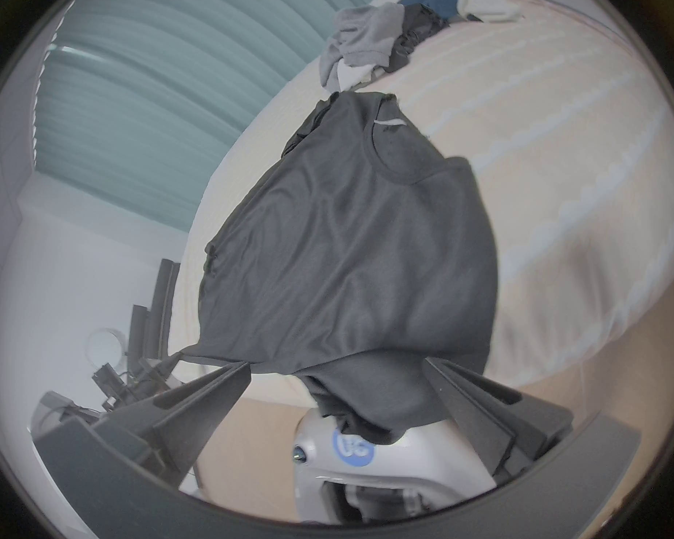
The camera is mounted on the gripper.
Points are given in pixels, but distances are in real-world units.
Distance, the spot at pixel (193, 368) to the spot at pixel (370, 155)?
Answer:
64.5 cm
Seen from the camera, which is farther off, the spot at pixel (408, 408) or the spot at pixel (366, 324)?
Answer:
the spot at pixel (366, 324)
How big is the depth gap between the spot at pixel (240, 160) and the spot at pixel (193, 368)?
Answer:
25.9 cm
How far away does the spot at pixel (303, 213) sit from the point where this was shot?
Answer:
24.2 cm
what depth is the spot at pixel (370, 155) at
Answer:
20.0 cm
